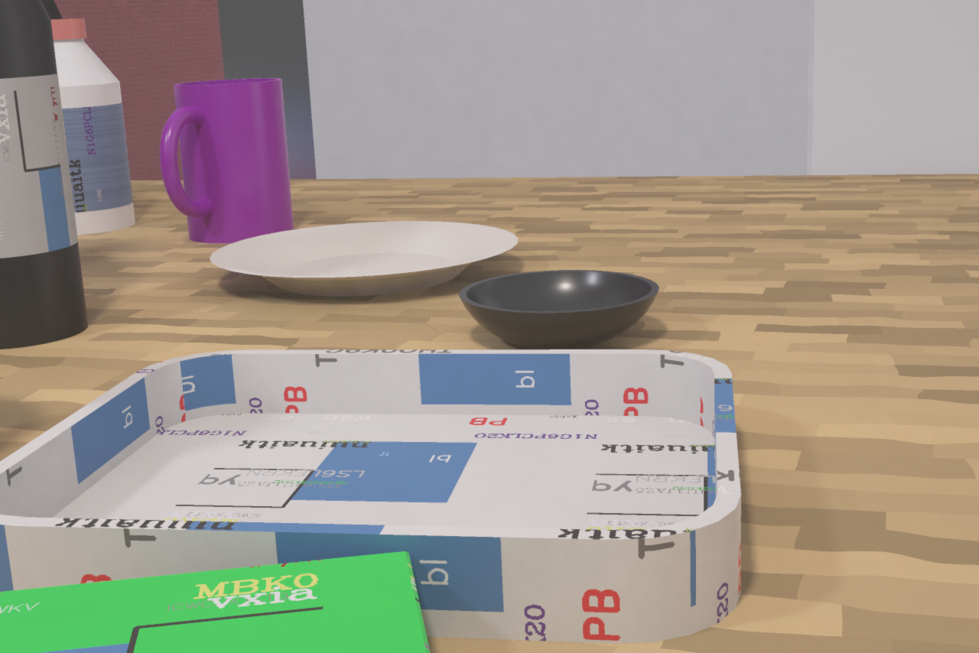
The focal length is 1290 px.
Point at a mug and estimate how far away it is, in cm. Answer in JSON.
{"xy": [229, 159], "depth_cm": 79.0}
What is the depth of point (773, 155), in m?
1.712
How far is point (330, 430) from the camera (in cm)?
42.1
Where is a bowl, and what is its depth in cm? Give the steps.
Position in the image: (559, 298)
Opposite edges: (466, 309), (648, 309)
Apparent size = 648 - 466 = 182 px
True size ≈ 7.2 cm
Distance from the camera = focal length · true size / apparent size = 1290 · 7.2 / 182 = 51.0 cm
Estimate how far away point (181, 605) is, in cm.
25.8
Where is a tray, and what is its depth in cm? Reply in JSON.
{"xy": [407, 470], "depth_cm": 38.0}
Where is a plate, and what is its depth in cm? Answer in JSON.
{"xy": [364, 256], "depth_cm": 71.6}
